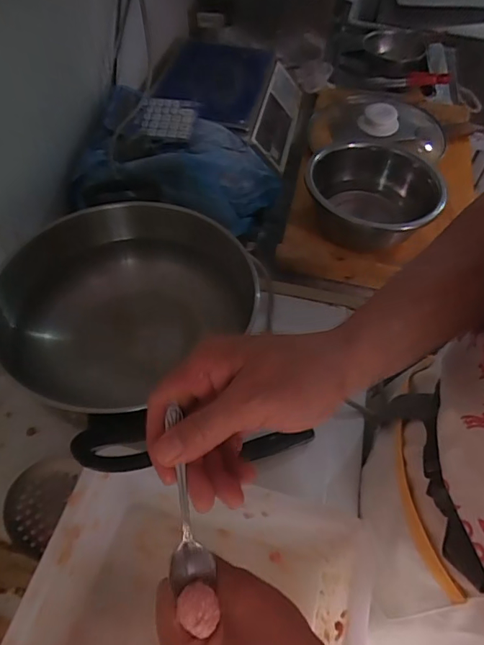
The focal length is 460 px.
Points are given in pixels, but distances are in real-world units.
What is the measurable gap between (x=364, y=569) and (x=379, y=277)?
521 millimetres

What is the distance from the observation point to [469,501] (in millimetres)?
343

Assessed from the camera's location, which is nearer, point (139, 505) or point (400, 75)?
point (139, 505)

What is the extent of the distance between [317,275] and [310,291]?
3.9cm

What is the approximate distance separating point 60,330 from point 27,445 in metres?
0.176

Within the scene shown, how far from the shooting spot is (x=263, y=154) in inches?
37.50

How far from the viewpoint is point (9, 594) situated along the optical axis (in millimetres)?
493

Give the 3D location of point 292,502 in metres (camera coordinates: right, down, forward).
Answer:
(0.049, 0.175, 0.445)

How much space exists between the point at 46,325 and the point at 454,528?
1.493 feet

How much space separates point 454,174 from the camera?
3.341 ft

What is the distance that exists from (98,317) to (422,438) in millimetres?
394

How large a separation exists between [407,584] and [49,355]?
434 millimetres

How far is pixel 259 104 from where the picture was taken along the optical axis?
1.035 meters

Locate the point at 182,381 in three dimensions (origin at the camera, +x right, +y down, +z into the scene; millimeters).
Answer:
(-37, 36, 283)

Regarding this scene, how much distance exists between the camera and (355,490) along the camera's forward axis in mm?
603

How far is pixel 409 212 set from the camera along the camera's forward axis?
837 millimetres

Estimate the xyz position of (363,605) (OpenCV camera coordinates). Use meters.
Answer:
(0.103, 0.241, 0.390)

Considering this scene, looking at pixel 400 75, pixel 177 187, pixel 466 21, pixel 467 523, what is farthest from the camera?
pixel 466 21

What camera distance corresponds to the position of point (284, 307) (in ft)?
2.498

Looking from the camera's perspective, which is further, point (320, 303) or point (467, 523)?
point (320, 303)

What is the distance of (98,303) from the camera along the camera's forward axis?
23.01 inches

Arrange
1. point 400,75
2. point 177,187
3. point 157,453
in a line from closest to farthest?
point 157,453 → point 177,187 → point 400,75

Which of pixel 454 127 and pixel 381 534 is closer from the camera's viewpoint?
pixel 381 534
